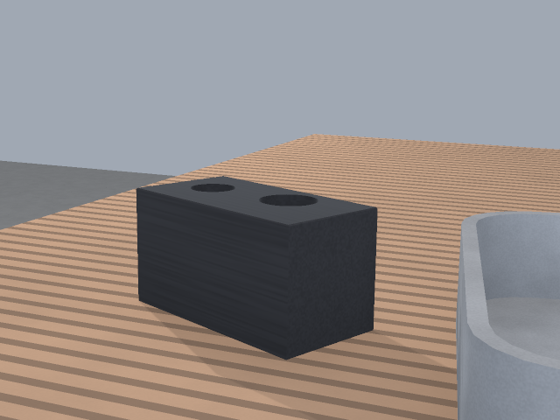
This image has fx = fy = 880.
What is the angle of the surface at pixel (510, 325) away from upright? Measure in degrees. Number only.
90
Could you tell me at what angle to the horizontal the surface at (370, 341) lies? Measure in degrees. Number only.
0
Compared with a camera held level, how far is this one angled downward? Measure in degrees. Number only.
12
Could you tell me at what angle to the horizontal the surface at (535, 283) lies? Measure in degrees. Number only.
90
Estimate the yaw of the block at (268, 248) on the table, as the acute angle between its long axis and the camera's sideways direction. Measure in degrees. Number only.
47
